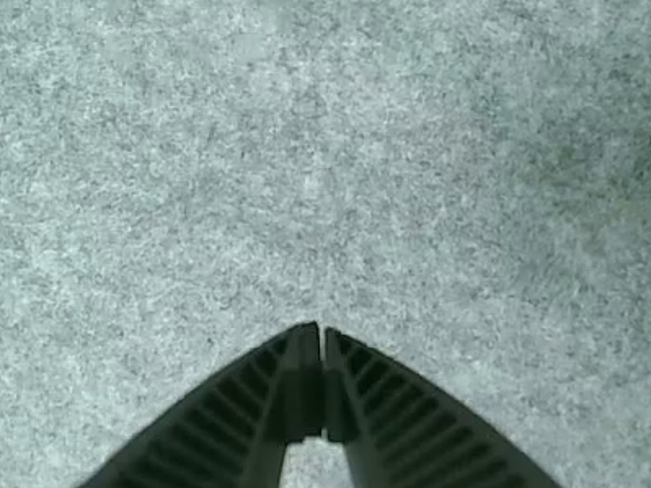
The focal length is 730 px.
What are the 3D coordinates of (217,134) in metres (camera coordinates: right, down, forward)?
(-0.034, -0.034, 0.233)

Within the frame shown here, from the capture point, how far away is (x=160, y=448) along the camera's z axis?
0.327 ft

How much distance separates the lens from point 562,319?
0.223 m

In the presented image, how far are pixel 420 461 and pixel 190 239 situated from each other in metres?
0.154

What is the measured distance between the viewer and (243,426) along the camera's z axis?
0.352 feet

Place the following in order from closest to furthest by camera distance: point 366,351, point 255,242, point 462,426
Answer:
1. point 462,426
2. point 366,351
3. point 255,242

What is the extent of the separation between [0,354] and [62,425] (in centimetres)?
3.1

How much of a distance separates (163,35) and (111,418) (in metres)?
0.126

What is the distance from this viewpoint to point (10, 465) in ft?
0.843

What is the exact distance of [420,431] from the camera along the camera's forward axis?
0.103 meters

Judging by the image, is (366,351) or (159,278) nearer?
(366,351)

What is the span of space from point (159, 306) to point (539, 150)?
13.0 cm

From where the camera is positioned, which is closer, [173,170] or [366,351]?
[366,351]

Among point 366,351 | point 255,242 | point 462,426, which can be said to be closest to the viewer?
point 462,426

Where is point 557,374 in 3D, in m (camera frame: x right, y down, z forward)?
(0.071, 0.040, 0.225)

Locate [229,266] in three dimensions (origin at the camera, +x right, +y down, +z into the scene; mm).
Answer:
(-31, 7, 237)

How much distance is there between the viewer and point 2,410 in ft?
0.837

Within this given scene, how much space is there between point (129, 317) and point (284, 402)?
0.138m

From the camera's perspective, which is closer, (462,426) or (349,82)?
(462,426)

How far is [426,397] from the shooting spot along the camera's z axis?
110 millimetres

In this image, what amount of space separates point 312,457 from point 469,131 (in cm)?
11.5

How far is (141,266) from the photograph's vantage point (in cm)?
24.2

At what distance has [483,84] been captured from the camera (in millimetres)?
217
